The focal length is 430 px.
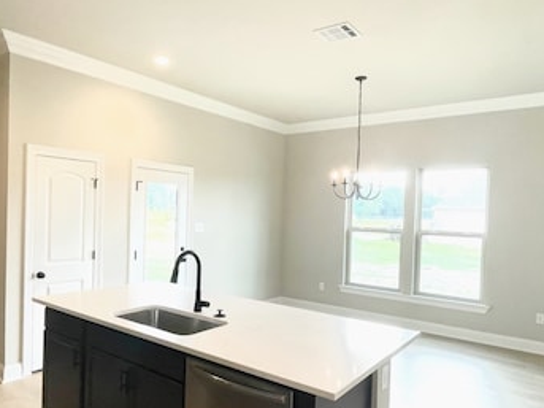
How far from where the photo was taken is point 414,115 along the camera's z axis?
5.80 metres

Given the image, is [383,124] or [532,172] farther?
[383,124]

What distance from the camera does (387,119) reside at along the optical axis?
19.7 feet

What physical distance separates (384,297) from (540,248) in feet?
6.33

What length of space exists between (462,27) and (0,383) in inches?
183

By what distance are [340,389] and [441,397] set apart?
103 inches

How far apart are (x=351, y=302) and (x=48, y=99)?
470cm

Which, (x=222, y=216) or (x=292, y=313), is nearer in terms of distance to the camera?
(x=292, y=313)

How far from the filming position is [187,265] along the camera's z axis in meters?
5.36

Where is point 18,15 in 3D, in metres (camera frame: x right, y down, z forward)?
(-1.91, -1.41, 3.12)

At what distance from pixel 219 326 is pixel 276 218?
4639 mm

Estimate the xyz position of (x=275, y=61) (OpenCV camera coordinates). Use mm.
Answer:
(10, -1345, 4107)

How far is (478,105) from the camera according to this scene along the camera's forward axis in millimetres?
5368

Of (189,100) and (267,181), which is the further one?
(267,181)

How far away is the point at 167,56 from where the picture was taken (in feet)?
13.0

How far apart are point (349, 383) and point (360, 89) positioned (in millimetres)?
4005

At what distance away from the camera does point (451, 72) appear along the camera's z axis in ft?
14.4

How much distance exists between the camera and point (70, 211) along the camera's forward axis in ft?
12.8

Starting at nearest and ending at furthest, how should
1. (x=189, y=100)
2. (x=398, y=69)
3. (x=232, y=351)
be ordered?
(x=232, y=351) → (x=398, y=69) → (x=189, y=100)

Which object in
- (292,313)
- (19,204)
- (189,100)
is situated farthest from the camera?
(189,100)

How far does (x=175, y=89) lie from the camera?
16.2ft

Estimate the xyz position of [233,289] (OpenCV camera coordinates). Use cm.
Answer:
(-57, 125, 608)

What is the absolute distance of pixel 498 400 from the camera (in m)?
3.64
